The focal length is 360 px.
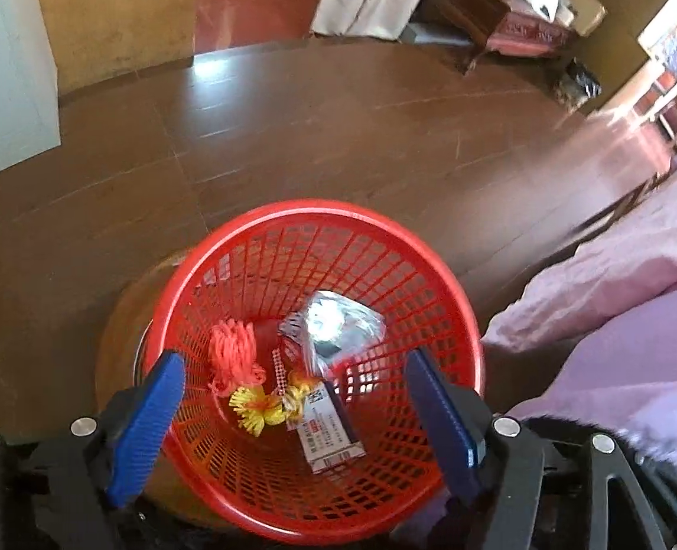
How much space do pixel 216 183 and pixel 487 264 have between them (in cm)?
78.0

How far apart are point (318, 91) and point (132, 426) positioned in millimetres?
1208

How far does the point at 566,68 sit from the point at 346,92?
1.59 m

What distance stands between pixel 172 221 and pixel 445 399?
0.78m

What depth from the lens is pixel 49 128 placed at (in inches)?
24.71

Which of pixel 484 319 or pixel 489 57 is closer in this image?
pixel 484 319

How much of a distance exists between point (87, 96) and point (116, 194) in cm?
41.9

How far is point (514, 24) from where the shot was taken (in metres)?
1.16

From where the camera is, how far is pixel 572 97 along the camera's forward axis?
5.360ft

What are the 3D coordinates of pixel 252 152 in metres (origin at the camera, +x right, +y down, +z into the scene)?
(-0.223, -0.325, 0.906)

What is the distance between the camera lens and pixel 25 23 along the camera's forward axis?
419mm

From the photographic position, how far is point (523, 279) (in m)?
1.04

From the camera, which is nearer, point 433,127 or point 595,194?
point 433,127

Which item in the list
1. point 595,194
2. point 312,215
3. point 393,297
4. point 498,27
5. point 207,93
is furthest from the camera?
point 595,194

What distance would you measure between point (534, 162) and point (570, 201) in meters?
0.23

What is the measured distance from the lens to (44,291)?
0.58 metres

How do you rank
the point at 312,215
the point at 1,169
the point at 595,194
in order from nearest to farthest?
the point at 312,215
the point at 1,169
the point at 595,194

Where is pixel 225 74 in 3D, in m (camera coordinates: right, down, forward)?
(-0.358, -0.661, 1.025)

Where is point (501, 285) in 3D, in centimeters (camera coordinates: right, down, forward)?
(48.1, 3.5, 99.9)

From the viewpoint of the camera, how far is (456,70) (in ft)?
4.61

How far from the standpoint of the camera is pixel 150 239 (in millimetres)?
712

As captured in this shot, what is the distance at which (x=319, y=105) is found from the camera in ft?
3.48
